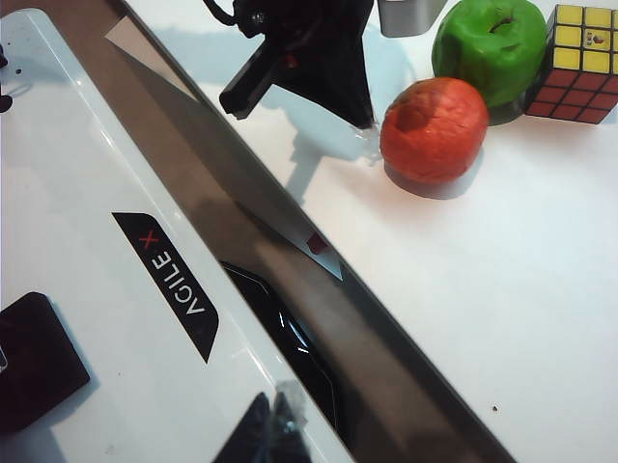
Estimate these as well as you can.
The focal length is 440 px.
Operator: Self-check: in my camera frame, up or down to aim at the cube at column 581, row 60?
Robot: up
Operator: What is the projected distance from the fingertips to the cube at column 581, row 60 along the approach direction?
Robot: 259 millimetres
Operator: The cube at column 581, row 60 sits on which side of the fingers, left or right?
Robot: right
